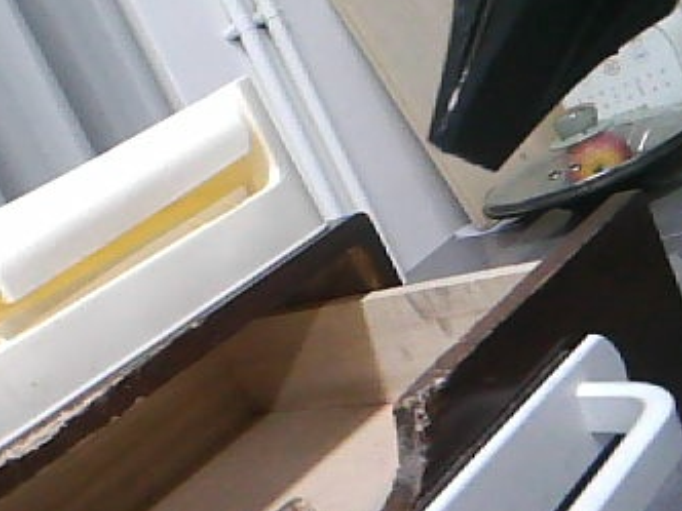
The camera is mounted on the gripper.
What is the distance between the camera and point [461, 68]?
29.9 cm.

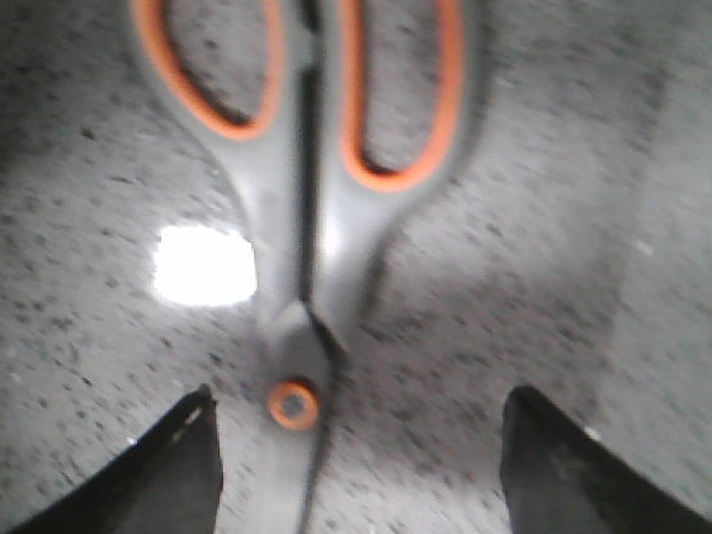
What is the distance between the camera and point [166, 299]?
15.7 cm.

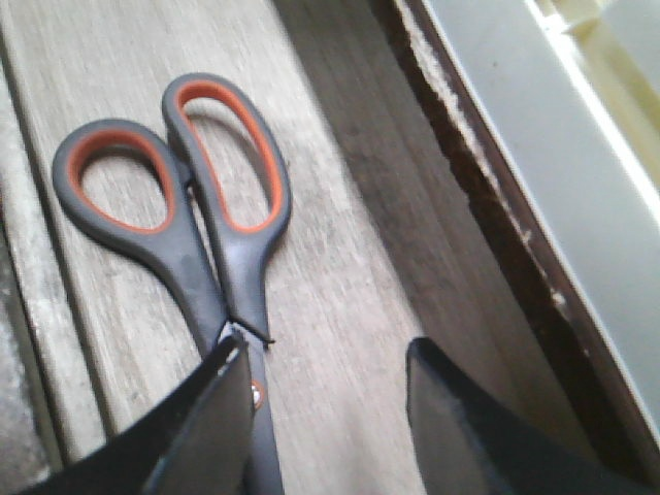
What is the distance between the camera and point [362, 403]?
18.9 cm.

